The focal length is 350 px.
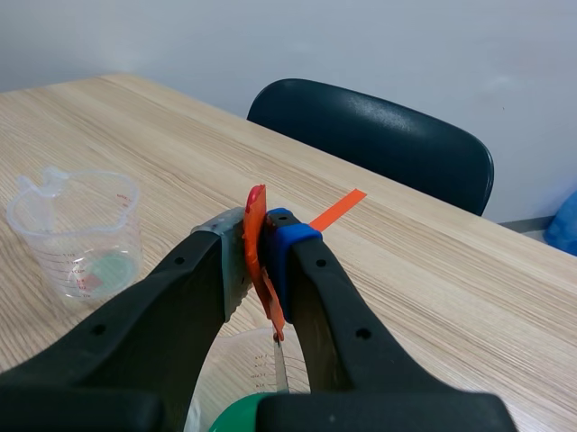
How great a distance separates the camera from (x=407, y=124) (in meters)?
0.562

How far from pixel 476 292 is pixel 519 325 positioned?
0.153 ft

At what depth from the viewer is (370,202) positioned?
18.73 inches

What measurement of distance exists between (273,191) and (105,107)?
1.316ft

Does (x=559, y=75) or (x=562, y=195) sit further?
(x=562, y=195)

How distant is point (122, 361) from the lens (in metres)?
0.060

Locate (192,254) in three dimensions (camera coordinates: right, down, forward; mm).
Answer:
(-26, 10, 90)

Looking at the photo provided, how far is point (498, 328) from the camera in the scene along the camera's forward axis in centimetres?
32.7

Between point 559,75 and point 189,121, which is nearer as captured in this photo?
point 189,121

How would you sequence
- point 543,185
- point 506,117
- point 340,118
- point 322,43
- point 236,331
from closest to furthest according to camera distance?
point 236,331
point 340,118
point 322,43
point 506,117
point 543,185

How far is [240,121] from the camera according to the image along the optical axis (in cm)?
65.2

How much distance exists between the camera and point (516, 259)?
1.339 ft

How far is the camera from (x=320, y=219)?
1.434 ft

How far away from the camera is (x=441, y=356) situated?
0.977ft

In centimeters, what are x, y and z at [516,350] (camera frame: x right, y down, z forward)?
(19.7, 12.2, 30.9)

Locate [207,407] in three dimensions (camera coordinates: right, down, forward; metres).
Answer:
(-0.061, 0.136, 0.246)

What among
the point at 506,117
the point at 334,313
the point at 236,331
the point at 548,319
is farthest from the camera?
the point at 506,117

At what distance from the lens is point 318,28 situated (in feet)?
2.842

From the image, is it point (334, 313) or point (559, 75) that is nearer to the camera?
point (334, 313)

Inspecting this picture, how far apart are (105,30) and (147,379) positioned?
891 mm

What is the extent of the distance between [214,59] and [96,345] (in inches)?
35.28

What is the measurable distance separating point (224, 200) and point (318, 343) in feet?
1.287

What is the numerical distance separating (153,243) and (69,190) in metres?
0.097
